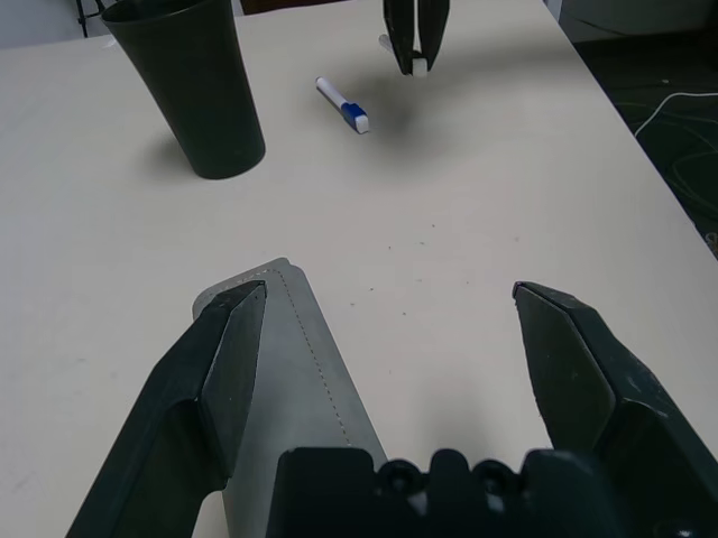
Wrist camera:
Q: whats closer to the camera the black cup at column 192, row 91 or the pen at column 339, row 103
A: black cup
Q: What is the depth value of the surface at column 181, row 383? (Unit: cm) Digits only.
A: 8.1
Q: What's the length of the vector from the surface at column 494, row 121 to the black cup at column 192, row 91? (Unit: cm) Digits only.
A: 21.7
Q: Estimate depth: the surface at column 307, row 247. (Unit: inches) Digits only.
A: 10.6
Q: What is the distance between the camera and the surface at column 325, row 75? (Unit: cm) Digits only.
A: 44.7
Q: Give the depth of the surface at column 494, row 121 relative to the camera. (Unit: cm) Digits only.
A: 33.6
